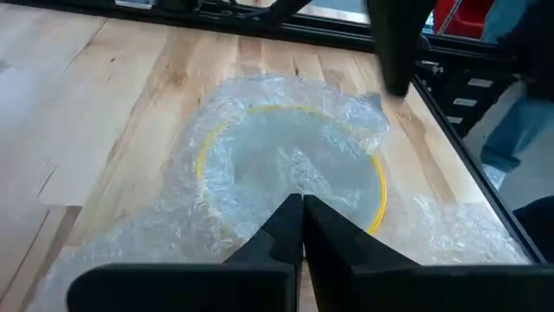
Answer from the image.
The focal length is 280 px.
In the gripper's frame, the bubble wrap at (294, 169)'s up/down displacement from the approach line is 0.3 in up.
